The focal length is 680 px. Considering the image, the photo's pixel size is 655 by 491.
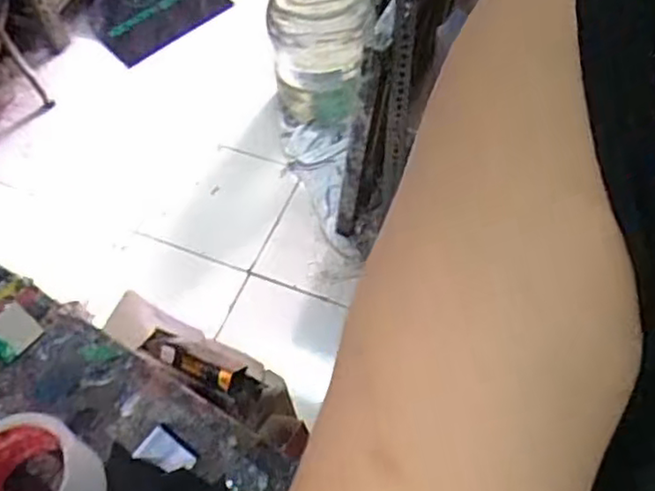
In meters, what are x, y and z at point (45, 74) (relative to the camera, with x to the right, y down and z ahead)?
(-0.749, -0.454, 1.780)

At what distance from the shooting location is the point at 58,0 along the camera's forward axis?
170.4 centimetres

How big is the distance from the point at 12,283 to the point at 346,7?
115.7 cm

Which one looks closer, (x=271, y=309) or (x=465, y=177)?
(x=465, y=177)

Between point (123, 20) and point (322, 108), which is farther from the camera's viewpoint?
point (123, 20)

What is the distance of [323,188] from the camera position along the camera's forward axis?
156.1cm

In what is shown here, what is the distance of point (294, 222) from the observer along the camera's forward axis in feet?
5.064

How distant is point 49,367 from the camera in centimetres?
53.4

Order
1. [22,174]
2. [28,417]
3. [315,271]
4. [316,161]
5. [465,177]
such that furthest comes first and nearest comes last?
[22,174], [316,161], [315,271], [28,417], [465,177]

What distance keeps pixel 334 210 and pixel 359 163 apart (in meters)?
0.268

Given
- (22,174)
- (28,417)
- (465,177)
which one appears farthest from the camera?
(22,174)

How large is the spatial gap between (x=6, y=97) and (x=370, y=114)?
1063mm

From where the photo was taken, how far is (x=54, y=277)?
75.88 inches

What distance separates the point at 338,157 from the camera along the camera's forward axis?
63.12 inches

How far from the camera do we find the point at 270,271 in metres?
1.509

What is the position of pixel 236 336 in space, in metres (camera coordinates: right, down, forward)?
(-0.210, 0.209, 1.567)

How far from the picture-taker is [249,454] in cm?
49.3

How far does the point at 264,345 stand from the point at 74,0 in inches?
40.24

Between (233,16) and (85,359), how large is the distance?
1.661 metres

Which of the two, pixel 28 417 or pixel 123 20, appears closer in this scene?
pixel 28 417

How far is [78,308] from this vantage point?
1.887 feet

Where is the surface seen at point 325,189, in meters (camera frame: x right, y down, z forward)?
(-0.005, -0.129, 1.553)

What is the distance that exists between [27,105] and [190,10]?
561 mm
